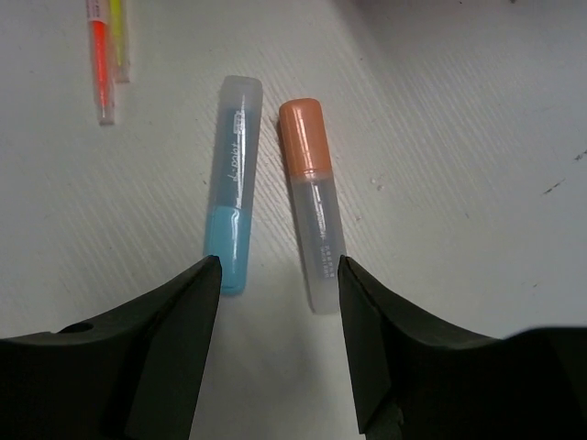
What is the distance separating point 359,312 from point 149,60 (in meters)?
0.18

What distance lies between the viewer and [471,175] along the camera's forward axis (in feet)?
0.72

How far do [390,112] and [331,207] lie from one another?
73 mm

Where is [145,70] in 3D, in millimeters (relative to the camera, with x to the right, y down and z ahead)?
(-83, -87, 200)

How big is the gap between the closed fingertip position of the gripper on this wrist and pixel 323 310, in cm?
6.4

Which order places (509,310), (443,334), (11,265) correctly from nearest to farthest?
(443,334), (11,265), (509,310)

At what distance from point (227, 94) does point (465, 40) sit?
0.16 metres

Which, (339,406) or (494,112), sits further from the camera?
(494,112)

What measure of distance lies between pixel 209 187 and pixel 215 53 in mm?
78

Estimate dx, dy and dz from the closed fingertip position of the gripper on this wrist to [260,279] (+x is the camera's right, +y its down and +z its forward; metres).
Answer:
(-0.012, 0.013, 0.051)

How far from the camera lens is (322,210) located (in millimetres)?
196

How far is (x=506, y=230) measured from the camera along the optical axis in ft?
0.73

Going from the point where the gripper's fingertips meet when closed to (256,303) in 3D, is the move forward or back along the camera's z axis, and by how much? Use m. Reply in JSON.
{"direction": "forward", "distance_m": 0.050}

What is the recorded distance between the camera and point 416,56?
0.22 meters

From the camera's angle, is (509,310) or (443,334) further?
(509,310)

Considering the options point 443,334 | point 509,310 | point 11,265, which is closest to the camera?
point 443,334

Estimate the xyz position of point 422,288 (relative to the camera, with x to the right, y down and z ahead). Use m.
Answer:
(0.076, 0.037, 0.212)

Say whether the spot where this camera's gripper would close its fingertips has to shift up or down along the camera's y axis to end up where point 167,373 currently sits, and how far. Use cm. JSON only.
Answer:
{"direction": "down", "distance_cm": 2.0}

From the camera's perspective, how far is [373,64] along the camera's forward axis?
0.22 m

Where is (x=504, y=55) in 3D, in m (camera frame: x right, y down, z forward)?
(0.136, -0.110, 0.229)

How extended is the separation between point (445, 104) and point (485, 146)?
37 mm

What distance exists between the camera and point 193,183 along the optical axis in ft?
0.65

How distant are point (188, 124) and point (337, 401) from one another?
178 millimetres

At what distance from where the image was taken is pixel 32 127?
0.19 metres

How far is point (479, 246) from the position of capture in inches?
8.60

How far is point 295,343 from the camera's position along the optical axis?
20.1 cm

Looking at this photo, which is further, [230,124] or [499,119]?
[499,119]
